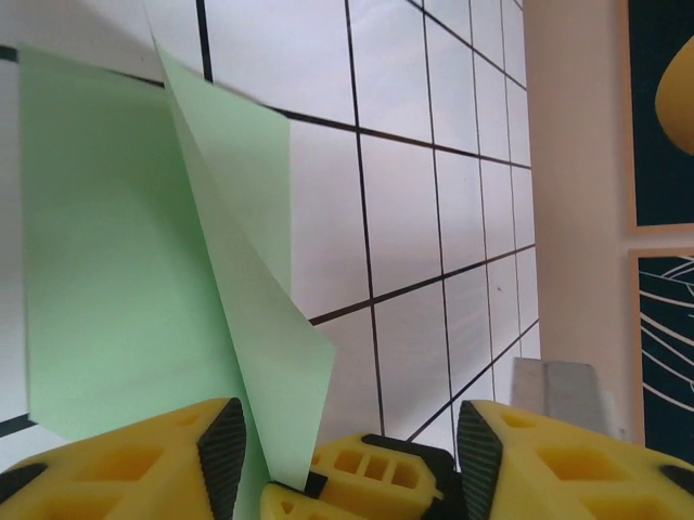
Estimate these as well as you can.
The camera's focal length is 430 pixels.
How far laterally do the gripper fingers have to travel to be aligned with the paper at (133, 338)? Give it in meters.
0.072 meters to the left, approximately.
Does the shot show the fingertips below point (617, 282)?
Yes.
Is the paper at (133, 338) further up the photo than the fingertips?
Yes.
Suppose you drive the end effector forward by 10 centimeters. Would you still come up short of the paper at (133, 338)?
no
